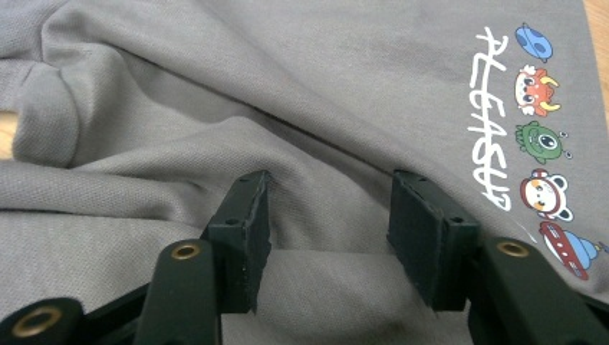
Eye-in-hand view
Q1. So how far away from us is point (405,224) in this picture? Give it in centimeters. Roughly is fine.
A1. 8 cm

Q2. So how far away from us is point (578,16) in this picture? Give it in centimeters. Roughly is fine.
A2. 15 cm

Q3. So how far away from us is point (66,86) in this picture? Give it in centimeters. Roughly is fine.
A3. 10 cm

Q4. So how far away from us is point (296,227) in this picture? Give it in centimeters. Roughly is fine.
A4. 10 cm

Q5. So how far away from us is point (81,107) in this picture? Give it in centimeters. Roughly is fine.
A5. 10 cm

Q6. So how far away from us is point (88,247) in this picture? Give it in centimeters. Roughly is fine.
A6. 9 cm

